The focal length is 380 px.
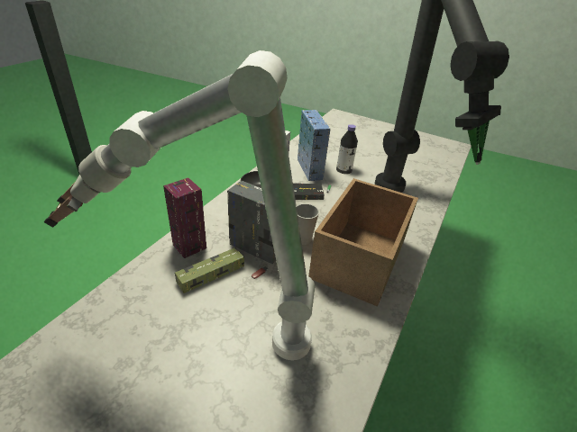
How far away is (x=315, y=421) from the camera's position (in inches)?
29.52

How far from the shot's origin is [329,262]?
3.234 feet

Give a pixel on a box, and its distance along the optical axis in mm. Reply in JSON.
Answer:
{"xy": [313, 144], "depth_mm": 1365}

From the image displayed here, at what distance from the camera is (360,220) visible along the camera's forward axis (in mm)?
1228

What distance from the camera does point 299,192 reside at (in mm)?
1356

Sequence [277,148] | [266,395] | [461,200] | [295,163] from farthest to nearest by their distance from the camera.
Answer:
[461,200]
[295,163]
[266,395]
[277,148]

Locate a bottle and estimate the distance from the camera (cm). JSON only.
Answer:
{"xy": [347, 151], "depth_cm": 146.0}

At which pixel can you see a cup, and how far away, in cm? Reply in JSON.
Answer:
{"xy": [306, 222], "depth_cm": 109.9}

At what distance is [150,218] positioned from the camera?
87.70 inches

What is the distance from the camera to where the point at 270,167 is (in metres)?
0.58

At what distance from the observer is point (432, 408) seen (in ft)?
4.72

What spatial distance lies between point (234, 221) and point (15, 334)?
119.4 centimetres

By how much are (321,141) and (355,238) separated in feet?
1.27

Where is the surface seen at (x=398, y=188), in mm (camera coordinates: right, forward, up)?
(406, 1403, 102)

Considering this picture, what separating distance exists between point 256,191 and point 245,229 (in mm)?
116

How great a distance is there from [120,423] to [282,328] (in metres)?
0.36

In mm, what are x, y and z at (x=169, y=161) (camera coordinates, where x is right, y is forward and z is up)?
(-870, 2757, 397)

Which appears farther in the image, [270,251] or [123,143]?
[270,251]

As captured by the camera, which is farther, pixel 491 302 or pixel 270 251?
pixel 491 302

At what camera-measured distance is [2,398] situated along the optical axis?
74.6 cm
